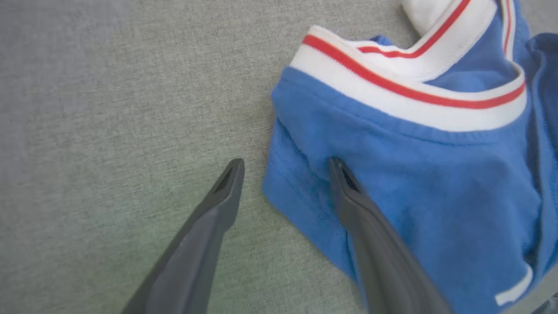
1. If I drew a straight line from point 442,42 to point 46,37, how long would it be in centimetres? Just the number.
21.7
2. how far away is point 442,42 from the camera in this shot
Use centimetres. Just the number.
12.4
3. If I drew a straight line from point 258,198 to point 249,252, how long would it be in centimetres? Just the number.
2.8
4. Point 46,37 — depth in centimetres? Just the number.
9.9
